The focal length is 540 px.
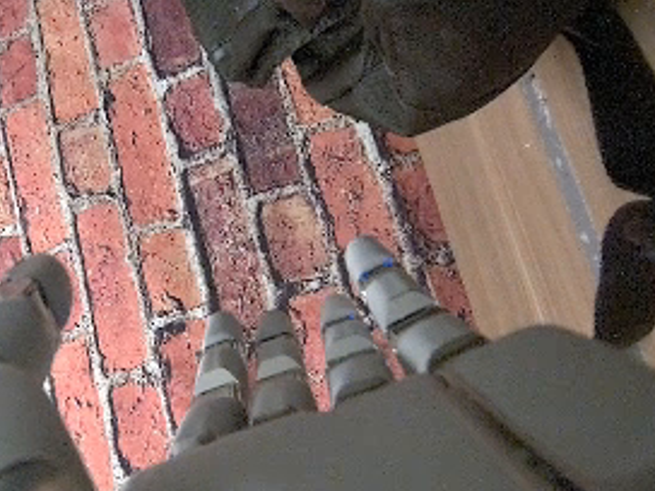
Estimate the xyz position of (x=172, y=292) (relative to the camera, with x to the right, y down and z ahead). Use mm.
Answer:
(-167, 46, 548)

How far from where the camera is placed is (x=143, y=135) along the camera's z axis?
0.598 metres

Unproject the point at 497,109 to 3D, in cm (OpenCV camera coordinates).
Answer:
(9.8, -7.6, 37.2)

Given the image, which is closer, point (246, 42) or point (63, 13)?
point (246, 42)

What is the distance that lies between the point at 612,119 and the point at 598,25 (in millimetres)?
41

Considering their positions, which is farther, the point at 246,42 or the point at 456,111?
the point at 246,42

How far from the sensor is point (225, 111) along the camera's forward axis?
603 millimetres

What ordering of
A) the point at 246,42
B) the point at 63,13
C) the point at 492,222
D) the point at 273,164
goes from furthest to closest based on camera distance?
the point at 63,13 > the point at 273,164 > the point at 492,222 > the point at 246,42

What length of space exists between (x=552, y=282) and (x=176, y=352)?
341 millimetres

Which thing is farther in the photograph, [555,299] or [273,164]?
[273,164]

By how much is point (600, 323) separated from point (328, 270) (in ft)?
1.048

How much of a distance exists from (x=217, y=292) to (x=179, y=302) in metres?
0.043

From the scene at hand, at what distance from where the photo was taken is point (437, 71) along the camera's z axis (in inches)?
7.32

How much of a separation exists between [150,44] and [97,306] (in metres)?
0.299

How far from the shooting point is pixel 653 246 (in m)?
0.175

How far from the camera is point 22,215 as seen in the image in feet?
1.920

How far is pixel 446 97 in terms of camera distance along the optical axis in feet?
0.671

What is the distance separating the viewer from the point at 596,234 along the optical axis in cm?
30.1

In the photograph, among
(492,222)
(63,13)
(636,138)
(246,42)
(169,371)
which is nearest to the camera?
(636,138)

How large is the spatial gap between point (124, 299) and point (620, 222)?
1.527 feet

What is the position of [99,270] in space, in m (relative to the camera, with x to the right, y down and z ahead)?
(-0.255, 0.025, 0.559)

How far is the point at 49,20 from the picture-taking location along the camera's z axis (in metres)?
0.652

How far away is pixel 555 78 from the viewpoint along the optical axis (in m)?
0.298
